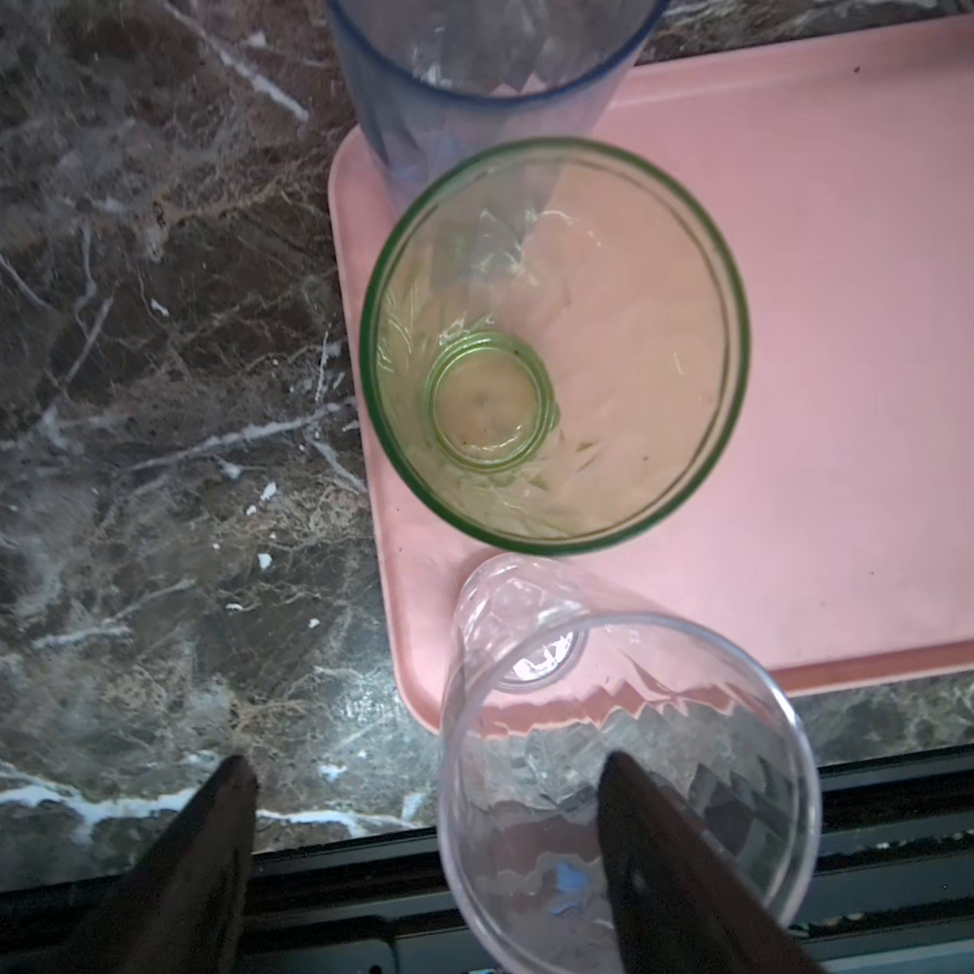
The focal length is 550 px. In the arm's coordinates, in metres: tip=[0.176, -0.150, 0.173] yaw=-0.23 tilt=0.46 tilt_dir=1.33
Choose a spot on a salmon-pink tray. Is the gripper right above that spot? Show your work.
Salmon-pink tray: pixel (953, 505)
Spot straight below the gripper: (411, 586)
Offset right in the picture ≈ 0.254 m
Offset up in the picture ≈ 0.036 m
Picture right, in the arm's axes = (cos(yaw), sin(yaw)) = (cos(-0.23), sin(-0.23)) = (0.974, -0.228)
Picture up, in the arm's axes = (-sin(yaw), cos(yaw)) = (0.228, 0.974)
Move = offset right × picture right + offset up × picture up = 0.254 × (0.974, -0.228) + 0.036 × (0.228, 0.974) = (0.256, -0.023) m
Target = tip + move = (0.176, -0.150) + (0.256, -0.023) = (0.432, -0.173) m
Length of the move = √(0.256² + (-0.023)²) = 0.257 m
Lined up (within 0.02 m)? 0.257 ≥ 0.02, so no
